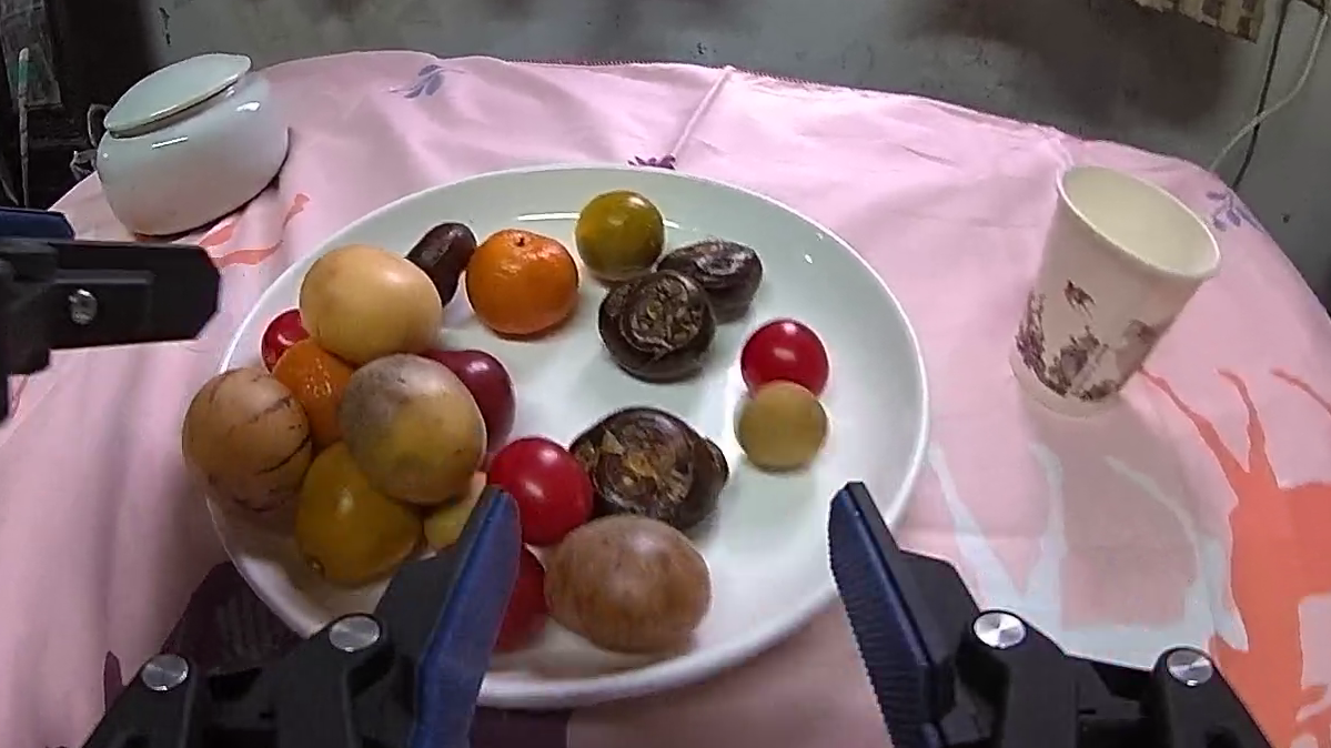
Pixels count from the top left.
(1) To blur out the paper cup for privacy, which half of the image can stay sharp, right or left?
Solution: left
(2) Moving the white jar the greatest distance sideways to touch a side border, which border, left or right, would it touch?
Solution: right
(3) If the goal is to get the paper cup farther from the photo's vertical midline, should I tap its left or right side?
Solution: left
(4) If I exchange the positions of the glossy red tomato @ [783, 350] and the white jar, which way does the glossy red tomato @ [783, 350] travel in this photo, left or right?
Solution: left
